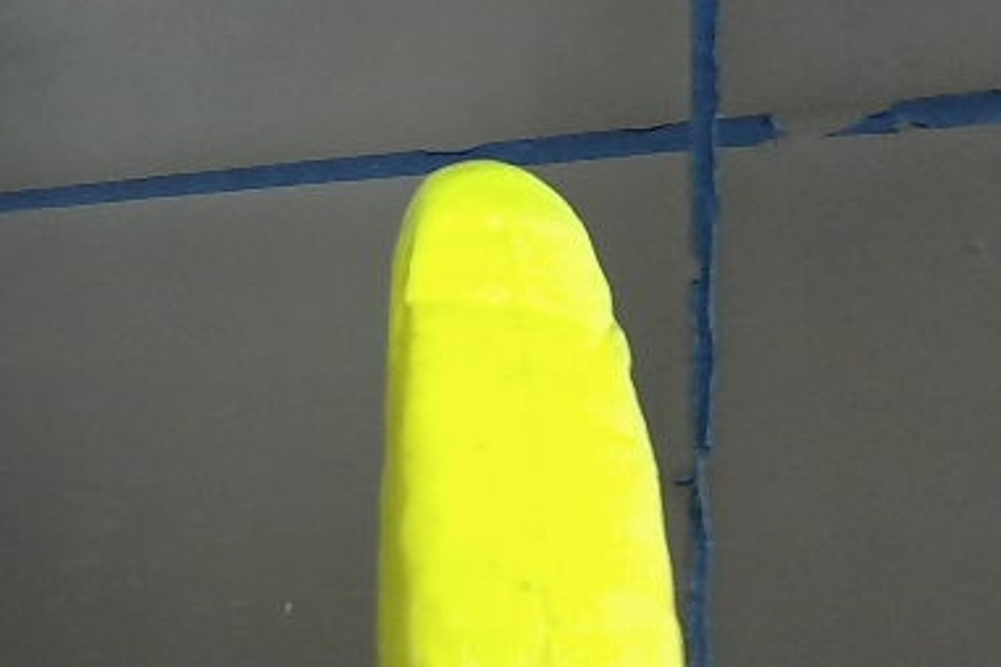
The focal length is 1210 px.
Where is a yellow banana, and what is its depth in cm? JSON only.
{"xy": [532, 660], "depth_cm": 12.0}
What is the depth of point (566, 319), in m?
0.15
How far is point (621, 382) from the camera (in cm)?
14.5
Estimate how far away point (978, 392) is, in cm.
34.0
